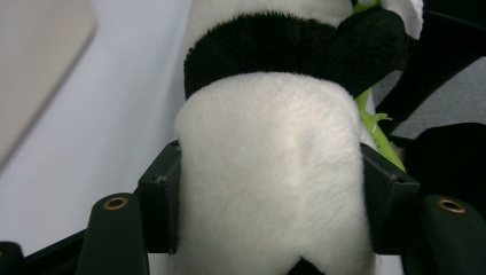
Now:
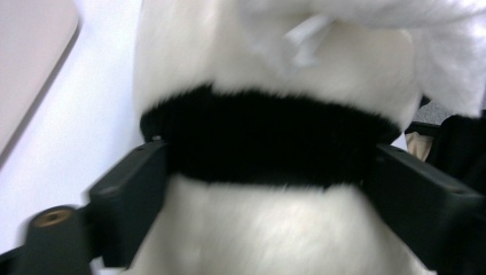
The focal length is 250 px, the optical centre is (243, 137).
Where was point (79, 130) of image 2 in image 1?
[91, 119]
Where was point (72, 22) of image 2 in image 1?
[91, 25]
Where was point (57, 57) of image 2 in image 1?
[75, 54]
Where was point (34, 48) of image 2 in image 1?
[59, 45]
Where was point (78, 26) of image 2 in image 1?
[94, 29]
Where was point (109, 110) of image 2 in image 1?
[119, 103]
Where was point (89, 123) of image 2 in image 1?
[101, 113]
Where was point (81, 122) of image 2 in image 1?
[94, 112]
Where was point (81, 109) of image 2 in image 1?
[94, 101]
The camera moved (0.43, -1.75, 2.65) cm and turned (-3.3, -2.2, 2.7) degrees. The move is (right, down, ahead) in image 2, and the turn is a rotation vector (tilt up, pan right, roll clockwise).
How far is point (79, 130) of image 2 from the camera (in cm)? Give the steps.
Match in image 1: (91, 119)
Lens distortion: small
With the camera's turn undone = (91, 119) rotated by (3.3, 2.2, -2.7) degrees = (102, 112)
Disparity in x = 102 - 79 = 23 px
Pixels from centre = 102 - 243 = -141 px
Depth = (focal length · move right - pixels from centre · move ahead) / disparity = (250 · 0.43 - (-141) · 2.65) / 23 = (107.5 - (-373.65)) / 23 = 481.15 / 23 = 20.9 cm
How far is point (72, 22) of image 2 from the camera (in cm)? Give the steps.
Match in image 1: (91, 25)
Lens distortion: small
With the camera's turn undone = (91, 25) rotated by (3.3, 2.2, -2.7) degrees = (95, 17)
Disparity in x = 95 - 72 = 23 px
Pixels from centre = 95 - 243 = -148 px
Depth = (focal length · move right - pixels from centre · move ahead) / disparity = (250 · 0.43 - (-148) · 2.65) / 23 = (107.5 - (-392.2)) / 23 = 499.7 / 23 = 21.7 cm
